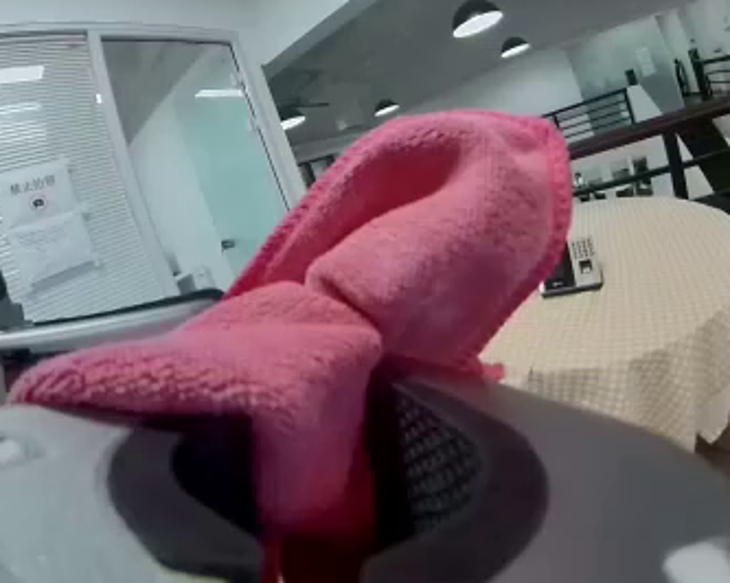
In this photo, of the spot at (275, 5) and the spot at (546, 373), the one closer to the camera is the spot at (546, 373).
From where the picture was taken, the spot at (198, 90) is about 1739 millimeters away.
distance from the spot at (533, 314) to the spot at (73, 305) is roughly 1742 millimeters
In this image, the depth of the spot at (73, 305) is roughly 1196 millimeters.
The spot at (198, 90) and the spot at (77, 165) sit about 1000 millimeters from each other.
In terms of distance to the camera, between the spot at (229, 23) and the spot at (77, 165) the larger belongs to the spot at (229, 23).
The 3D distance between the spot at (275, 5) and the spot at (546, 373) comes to 2637 millimeters.
